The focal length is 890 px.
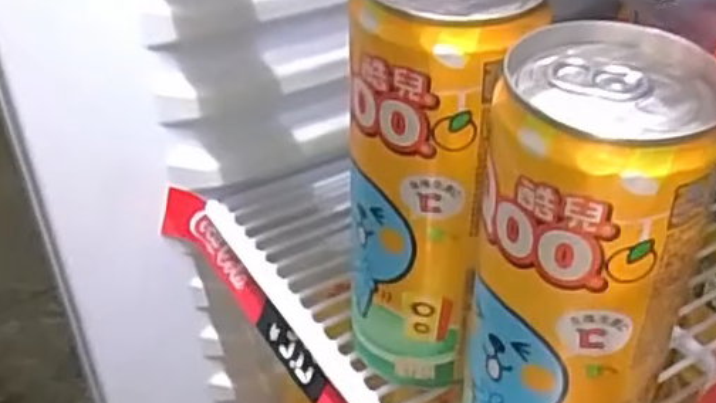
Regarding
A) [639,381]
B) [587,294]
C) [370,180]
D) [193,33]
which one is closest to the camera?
[587,294]

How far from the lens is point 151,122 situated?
0.379 metres

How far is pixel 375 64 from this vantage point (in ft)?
0.795

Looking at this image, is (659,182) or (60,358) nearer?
(659,182)

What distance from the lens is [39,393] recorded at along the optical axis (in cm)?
204.2

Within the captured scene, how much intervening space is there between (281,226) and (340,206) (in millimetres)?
28

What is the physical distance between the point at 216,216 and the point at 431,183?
0.500ft

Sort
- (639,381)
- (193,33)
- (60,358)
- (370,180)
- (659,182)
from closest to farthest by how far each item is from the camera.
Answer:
(659,182)
(639,381)
(370,180)
(193,33)
(60,358)

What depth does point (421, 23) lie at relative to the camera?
0.745ft

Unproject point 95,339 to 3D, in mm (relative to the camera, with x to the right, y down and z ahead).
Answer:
(-128, 68, 450)

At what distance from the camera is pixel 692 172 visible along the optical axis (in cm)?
18.9

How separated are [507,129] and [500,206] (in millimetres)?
21

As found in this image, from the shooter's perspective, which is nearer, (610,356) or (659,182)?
(659,182)

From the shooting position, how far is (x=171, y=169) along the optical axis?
1.285 ft

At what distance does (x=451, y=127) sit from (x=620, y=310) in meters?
0.068

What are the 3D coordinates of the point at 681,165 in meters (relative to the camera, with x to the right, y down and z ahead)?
(0.070, -0.008, 0.187)

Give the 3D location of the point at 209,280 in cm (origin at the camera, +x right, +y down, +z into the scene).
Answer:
(-7.0, 3.8, 43.1)

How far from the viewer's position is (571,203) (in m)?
0.195

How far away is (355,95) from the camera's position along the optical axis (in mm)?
258

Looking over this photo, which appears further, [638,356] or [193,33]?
[193,33]

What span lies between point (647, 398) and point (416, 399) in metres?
0.098

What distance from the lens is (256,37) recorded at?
372 millimetres

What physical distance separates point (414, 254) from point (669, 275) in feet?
0.286
